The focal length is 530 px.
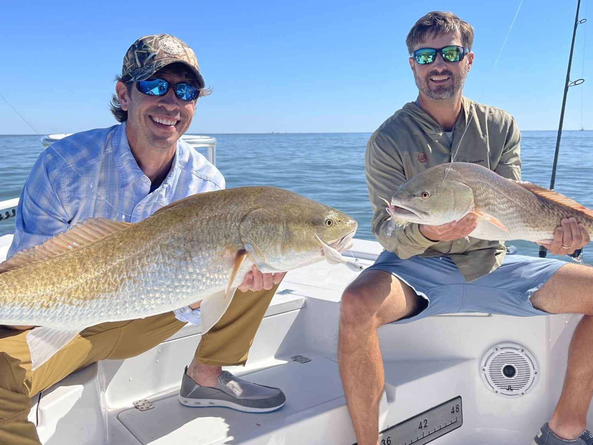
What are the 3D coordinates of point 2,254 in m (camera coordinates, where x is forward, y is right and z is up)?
(4.39, -2.41, -0.26)

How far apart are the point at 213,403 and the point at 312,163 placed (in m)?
20.7

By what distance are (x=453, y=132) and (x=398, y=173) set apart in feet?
1.54

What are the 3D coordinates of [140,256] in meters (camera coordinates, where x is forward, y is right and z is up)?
(1.92, -0.56, -0.12)

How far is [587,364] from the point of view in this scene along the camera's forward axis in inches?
110

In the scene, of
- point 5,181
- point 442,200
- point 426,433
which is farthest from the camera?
point 5,181

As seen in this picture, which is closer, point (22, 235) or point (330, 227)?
point (330, 227)

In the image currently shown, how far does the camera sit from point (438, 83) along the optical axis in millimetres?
3159

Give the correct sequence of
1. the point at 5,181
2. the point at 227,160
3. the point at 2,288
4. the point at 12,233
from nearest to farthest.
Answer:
the point at 2,288 < the point at 12,233 < the point at 5,181 < the point at 227,160

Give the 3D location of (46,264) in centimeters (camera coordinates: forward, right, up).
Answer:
(188, -88, -15)

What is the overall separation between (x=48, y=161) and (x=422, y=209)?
1.81 meters

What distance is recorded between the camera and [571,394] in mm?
2794

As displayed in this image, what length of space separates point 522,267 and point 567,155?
25.9m

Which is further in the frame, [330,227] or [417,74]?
[417,74]

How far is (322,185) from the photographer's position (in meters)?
15.4

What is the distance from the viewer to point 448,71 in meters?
3.14

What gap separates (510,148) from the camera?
328cm

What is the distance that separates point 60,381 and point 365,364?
55.6 inches

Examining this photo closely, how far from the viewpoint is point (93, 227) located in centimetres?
201

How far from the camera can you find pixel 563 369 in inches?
121

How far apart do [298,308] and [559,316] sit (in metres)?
1.60

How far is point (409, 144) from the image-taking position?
10.4ft

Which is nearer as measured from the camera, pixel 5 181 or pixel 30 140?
pixel 5 181
